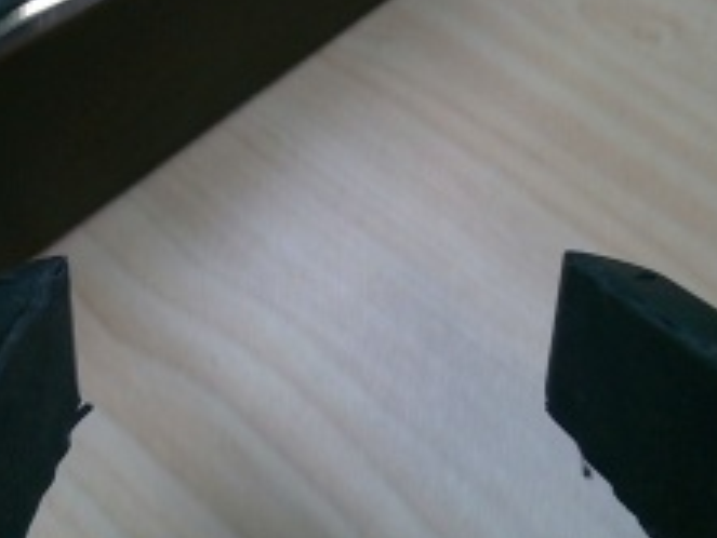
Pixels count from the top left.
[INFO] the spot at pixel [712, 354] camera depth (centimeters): 8
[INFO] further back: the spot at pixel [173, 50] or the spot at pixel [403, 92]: spot at pixel [403, 92]
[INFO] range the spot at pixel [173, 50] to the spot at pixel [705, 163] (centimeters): 15
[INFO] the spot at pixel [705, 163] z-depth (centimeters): 22
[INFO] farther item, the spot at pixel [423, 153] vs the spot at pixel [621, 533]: spot at pixel [423, 153]
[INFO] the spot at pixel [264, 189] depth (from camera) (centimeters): 19
